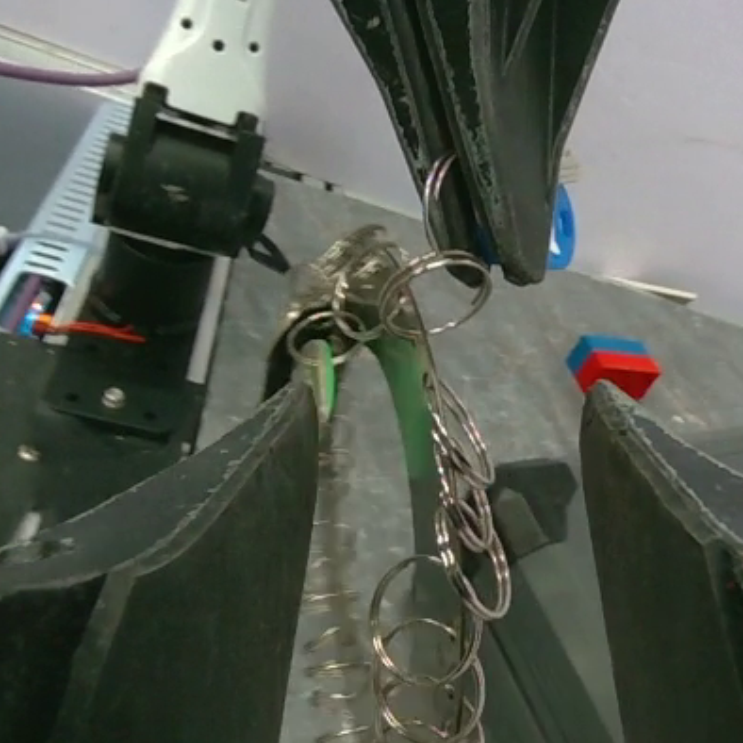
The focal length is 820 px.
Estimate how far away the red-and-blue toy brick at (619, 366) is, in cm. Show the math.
Real size ≈ 7.5 cm
Opposite edges: (568, 359), (659, 372)
Size in the image = √((659 − 568)² + (372 − 359)²) = 92 px
Distance = focal length × real size / size in the image = 820 × 7.5 / 92 = 66.8 cm
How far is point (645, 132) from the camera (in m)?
0.815
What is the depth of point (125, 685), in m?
0.063
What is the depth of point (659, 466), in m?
0.100
